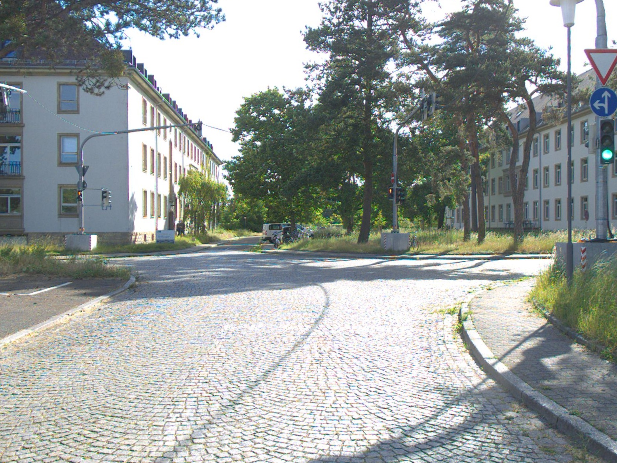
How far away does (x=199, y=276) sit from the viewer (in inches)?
778

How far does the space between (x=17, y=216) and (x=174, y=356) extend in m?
42.2

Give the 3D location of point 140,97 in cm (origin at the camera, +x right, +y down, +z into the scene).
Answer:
(-1295, -983, 4937)

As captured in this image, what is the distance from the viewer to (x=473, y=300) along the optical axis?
13.1 metres

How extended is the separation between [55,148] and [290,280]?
33.1m

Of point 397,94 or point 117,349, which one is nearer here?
point 117,349

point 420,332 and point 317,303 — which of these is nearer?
point 420,332

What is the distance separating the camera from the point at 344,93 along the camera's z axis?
38.4 m

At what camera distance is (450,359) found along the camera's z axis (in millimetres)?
7777

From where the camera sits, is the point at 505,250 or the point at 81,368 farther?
the point at 505,250

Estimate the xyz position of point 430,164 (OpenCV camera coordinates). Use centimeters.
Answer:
(730, -386, 3837)

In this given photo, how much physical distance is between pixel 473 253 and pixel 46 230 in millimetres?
29750

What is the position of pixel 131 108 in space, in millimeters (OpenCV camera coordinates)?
(-12841, -8516, 46481)

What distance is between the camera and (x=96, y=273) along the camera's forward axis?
17.9 meters

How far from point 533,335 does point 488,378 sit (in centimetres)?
219

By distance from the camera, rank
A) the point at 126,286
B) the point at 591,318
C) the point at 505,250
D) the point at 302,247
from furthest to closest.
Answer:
the point at 302,247, the point at 505,250, the point at 126,286, the point at 591,318

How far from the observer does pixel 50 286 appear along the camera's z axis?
15932mm

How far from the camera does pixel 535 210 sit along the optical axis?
73748 mm

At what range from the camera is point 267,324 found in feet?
32.7

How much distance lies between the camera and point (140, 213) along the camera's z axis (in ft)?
161

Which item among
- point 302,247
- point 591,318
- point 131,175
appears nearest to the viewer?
point 591,318

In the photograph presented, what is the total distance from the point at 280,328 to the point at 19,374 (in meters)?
3.85

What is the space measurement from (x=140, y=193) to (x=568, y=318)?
43284 mm
